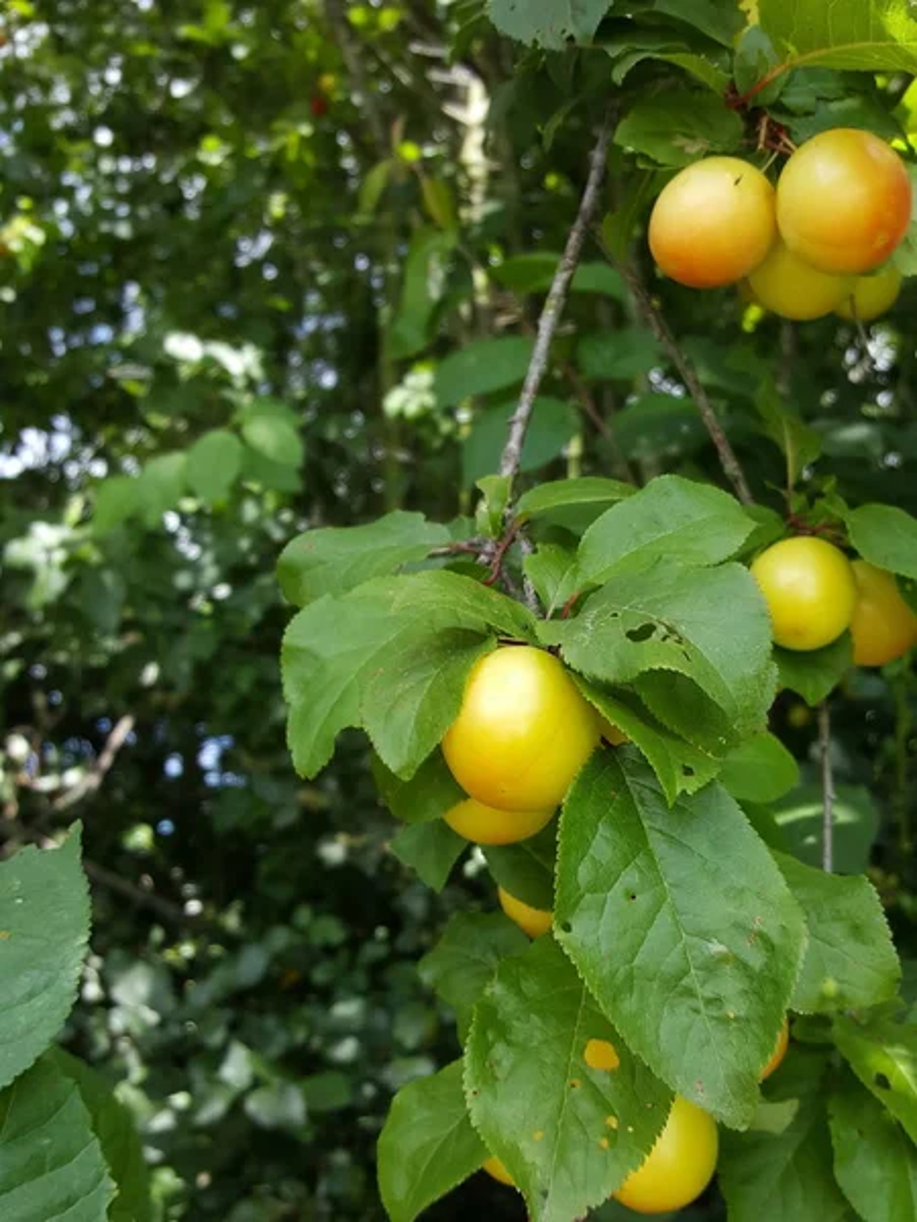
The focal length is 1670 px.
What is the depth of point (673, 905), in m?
0.27
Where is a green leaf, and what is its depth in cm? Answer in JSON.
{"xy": [677, 927], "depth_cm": 26.8}
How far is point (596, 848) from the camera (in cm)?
27.2
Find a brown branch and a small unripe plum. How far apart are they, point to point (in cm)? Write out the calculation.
Brown branch: at (557, 304), depth ~ 35.2 cm
Small unripe plum: at (714, 223), depth ~ 33.9 cm
Difference in the image plane ~ 3.4 cm
Depth difference = 35.2 - 33.9 = 1.3 cm
Distance = sqrt(difference in the image plane**2 + depth difference**2) = sqrt(3.4**2 + 1.3**2) = 3.6 cm
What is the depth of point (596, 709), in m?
0.28
